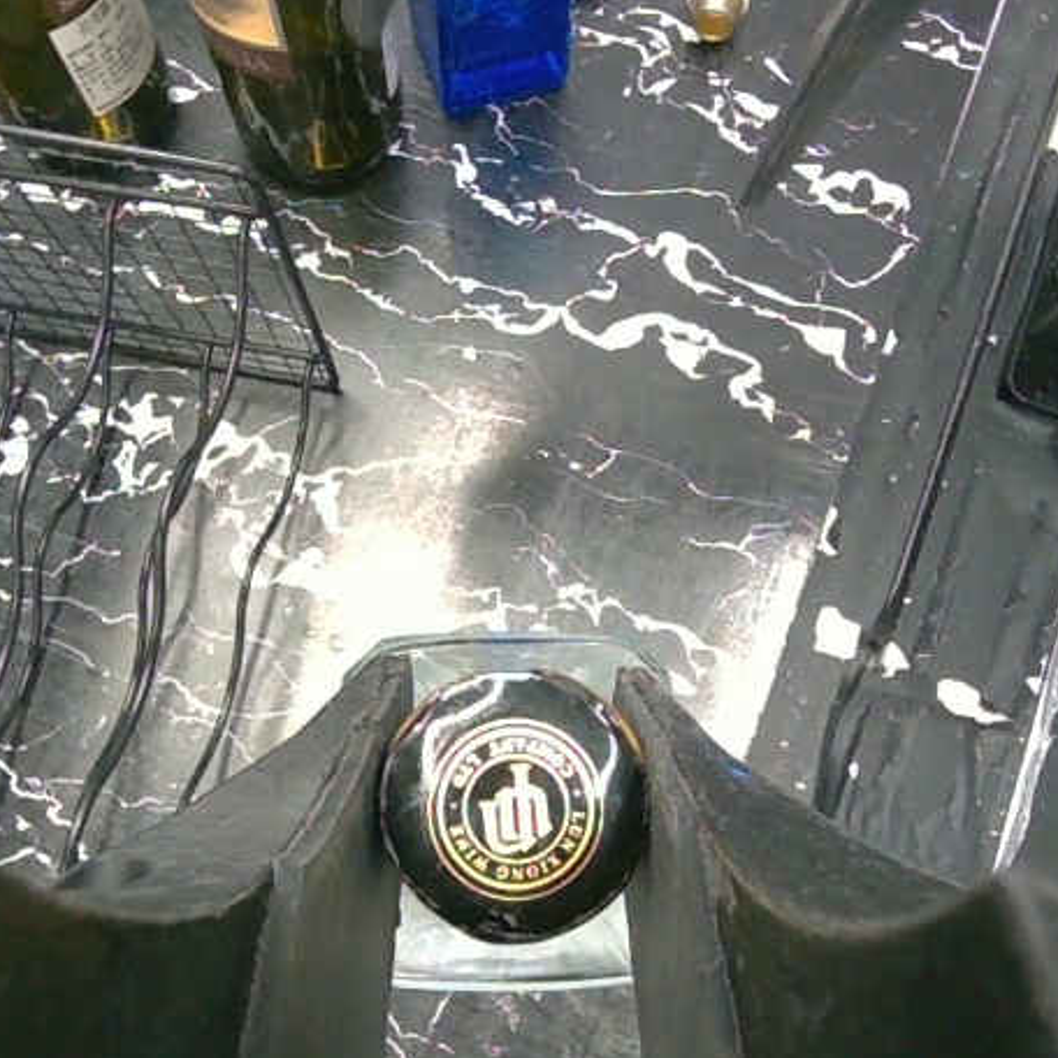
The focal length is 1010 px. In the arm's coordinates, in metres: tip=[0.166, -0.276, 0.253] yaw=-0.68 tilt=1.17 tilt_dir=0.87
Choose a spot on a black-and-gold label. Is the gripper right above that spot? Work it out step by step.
Black-and-gold label: at (516, 806)
Where the gripper would land: (513, 681)
Offset right in the picture ~ -0.001 m
Offset up in the picture ~ -0.020 m
Picture right, in the arm's axes = (cos(yaw), sin(yaw)) = (cos(-0.68), sin(-0.68)) = (0.778, -0.629)
Picture up, in the arm's axes = (-sin(yaw), cos(yaw)) = (0.629, 0.778)
Move = offset right * picture right + offset up * picture up = -0.001 * (0.778, -0.629) + (-0.020) * (0.629, 0.778) = (-0.013, -0.015) m
Target = tip + move = (0.166, -0.276) + (-0.013, -0.015) = (0.153, -0.291) m
Length of the move = sqrt((-0.013)**2 + (-0.015)**2) = 0.01985 m
Lined up (within 0.02 m)? 0.01985 < 0.02, so yes
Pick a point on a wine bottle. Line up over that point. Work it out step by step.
Wine bottle: at (305, 47)
Where the gripper would land: (513, 681)
Offset right in the picture ~ -0.070 m
Offset up in the picture ~ 0.256 m
Picture right, in the arm's axes = (cos(yaw), sin(yaw)) = (cos(-0.68), sin(-0.68)) = (0.778, -0.629)
Picture up, in the arm's axes = (-sin(yaw), cos(yaw)) = (0.629, 0.778)
Move = offset right * picture right + offset up * picture up = -0.070 * (0.778, -0.629) + 0.256 * (0.629, 0.778) = (0.107, 0.243) m
Target = tip + move = (0.166, -0.276) + (0.107, 0.243) = (0.273, -0.033) m
Length of the move = sqrt(0.107**2 + 0.243**2) = 0.266 m
Lined up before the move (within 0.02 m)? 0.266 >= 0.02, so no
